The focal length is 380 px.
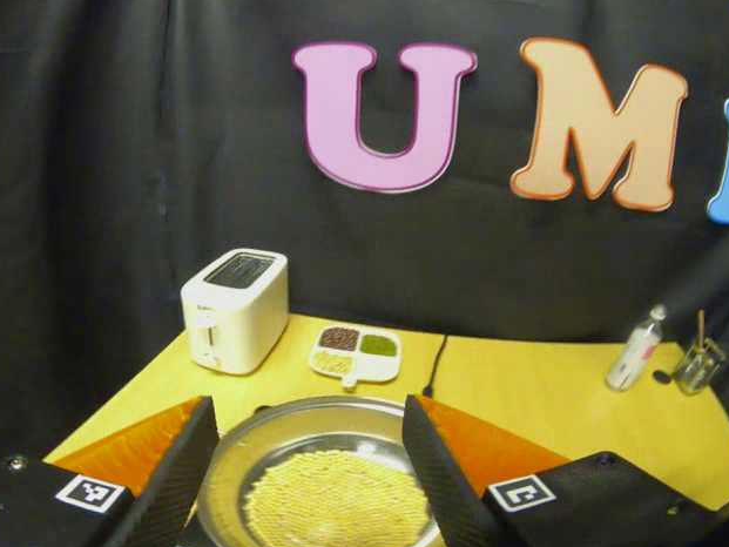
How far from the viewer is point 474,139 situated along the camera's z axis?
60.6 cm

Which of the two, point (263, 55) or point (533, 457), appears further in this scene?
point (263, 55)

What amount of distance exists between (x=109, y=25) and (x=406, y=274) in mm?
858

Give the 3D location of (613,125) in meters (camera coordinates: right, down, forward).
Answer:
(0.472, -0.285, 0.528)

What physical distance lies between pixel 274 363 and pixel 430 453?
56.5cm

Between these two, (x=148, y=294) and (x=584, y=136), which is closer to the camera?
(x=584, y=136)

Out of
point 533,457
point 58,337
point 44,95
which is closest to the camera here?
point 533,457

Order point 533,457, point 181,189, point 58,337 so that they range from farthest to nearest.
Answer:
point 181,189 → point 58,337 → point 533,457

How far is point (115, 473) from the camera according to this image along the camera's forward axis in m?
0.07

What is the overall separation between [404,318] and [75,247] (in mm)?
704

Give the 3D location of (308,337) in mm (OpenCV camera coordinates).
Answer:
(-109, 146, 732)

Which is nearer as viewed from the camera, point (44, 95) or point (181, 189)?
point (44, 95)

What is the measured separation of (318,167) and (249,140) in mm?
159

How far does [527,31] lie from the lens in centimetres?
48.7

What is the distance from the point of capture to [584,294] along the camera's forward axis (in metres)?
0.70

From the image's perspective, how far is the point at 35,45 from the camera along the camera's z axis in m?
0.33

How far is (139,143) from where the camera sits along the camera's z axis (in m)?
0.67

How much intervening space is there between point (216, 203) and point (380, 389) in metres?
0.54

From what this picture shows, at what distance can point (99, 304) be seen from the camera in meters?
0.67

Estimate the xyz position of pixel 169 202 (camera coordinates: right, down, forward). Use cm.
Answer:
(-44.6, -18.0, 76.4)

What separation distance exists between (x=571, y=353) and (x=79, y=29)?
126.5 centimetres

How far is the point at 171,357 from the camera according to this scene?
0.60 m

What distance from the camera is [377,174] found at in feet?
2.21
